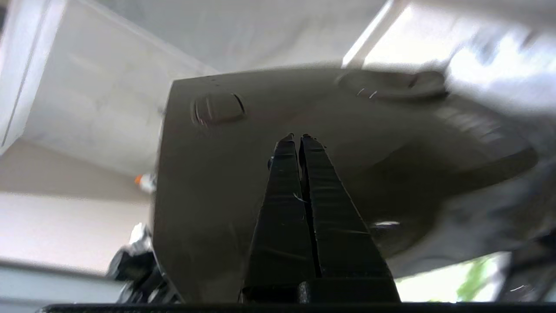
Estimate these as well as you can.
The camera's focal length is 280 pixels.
The spot at pixel (547, 88) appears at a camera distance of 35.7 centimetres.
By my estimate, the spot at pixel (146, 154) is 134.3 centimetres from the camera.
The straight-line distance between the spot at pixel (144, 214) and the spot at pixel (146, 154) is 30.8 centimetres.
The range from the camera to the spot at pixel (92, 207) is 107.4 centimetres.
The spot at pixel (344, 44) lies at roughly 72.0 centimetres from the camera.
Seen from the camera, the spot at pixel (144, 214) lies at a depth of 119.3 centimetres.
